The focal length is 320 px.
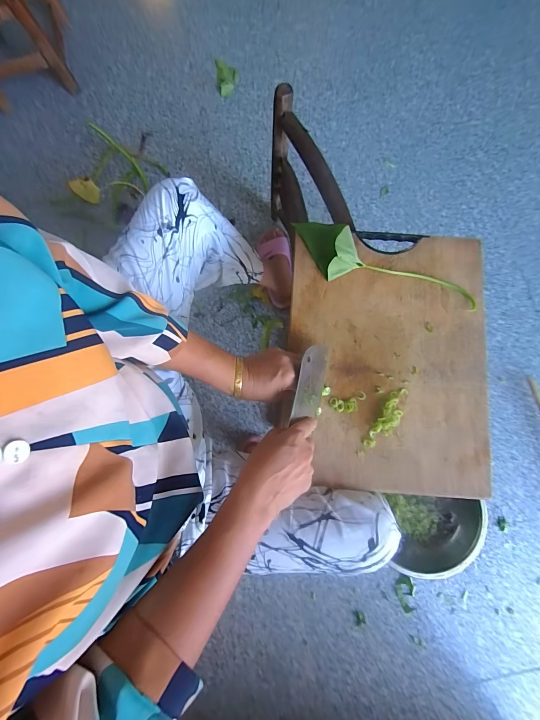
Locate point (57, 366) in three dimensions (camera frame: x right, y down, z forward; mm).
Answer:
(-138, 4, 205)

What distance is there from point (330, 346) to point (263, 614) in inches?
27.42

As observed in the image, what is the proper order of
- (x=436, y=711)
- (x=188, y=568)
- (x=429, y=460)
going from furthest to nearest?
(x=436, y=711), (x=429, y=460), (x=188, y=568)

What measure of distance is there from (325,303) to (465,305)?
0.711 feet

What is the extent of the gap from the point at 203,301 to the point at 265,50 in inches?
35.97

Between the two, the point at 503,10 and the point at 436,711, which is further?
the point at 503,10

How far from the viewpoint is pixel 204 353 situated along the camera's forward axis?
0.37 meters

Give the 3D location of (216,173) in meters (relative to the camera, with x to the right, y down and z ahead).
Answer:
(-0.167, -0.587, 0.992)

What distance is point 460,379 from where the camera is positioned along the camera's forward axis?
47.0cm

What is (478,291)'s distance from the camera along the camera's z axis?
50.4cm

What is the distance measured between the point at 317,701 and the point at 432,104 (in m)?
1.69

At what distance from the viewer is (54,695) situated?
8.27 inches

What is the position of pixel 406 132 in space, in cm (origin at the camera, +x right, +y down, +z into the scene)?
(43.4, -72.1, 100.0)

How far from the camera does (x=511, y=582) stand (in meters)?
0.76

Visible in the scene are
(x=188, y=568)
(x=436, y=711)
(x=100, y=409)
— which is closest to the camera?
(x=100, y=409)

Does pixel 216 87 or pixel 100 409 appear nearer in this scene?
pixel 100 409

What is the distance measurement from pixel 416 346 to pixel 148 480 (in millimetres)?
408

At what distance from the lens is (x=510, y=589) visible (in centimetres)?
75.3

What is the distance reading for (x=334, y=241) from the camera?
0.47 metres

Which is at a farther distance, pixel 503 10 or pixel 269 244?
pixel 503 10

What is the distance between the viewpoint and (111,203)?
97.5cm

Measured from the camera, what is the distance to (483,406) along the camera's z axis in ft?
1.53

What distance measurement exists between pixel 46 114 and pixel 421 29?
129.9 centimetres
